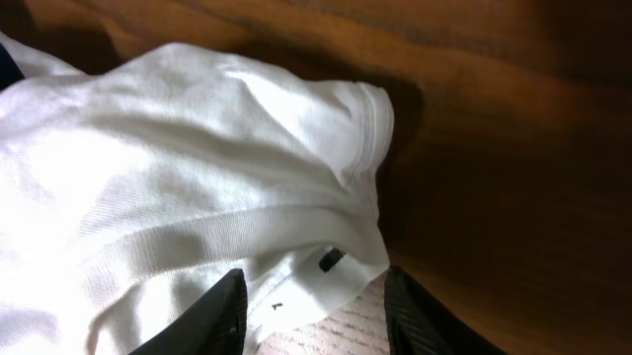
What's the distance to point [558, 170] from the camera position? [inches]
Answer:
4.1 in
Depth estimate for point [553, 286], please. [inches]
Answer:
4.1 in
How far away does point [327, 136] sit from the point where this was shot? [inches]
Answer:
3.8 in
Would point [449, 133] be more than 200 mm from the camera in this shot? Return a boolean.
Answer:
false
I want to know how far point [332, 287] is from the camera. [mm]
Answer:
104 mm
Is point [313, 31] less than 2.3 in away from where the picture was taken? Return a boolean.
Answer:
false
